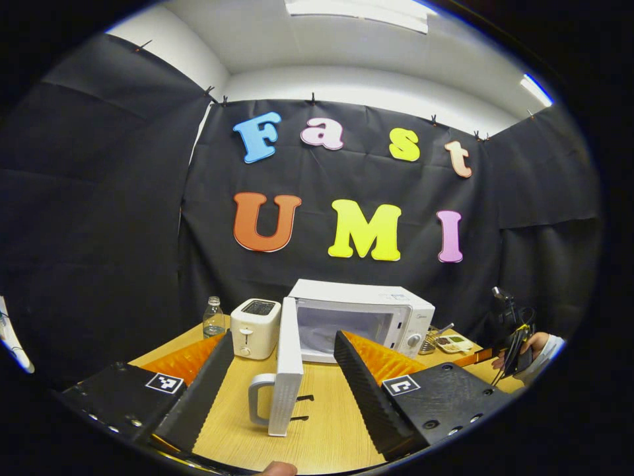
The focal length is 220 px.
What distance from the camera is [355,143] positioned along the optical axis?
0.98 meters

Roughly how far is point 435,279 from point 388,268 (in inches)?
10.49

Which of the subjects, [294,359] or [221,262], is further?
[221,262]

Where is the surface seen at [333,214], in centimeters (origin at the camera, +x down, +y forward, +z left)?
(-11.8, 93.4, -7.6)

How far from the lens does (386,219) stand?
36.94 inches

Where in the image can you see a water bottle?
(212, 317)

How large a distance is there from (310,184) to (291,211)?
0.17 meters

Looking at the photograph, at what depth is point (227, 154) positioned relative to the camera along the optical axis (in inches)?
35.08

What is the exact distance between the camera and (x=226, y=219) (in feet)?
2.84

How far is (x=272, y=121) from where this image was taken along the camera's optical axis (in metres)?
0.95

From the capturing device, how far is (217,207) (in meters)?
0.85

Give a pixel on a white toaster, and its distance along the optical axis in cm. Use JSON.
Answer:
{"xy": [254, 327], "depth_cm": 46.9}

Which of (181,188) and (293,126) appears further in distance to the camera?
(293,126)

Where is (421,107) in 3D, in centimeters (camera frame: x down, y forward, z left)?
(-98.5, 103.4, -73.7)

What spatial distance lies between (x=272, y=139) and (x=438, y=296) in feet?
3.98

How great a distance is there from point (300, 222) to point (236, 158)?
48.0 cm

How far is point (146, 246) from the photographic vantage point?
64.0 cm

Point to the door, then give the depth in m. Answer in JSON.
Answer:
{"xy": [286, 370], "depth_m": 0.180}

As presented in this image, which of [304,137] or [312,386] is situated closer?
[312,386]

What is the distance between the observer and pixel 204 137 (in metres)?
0.84
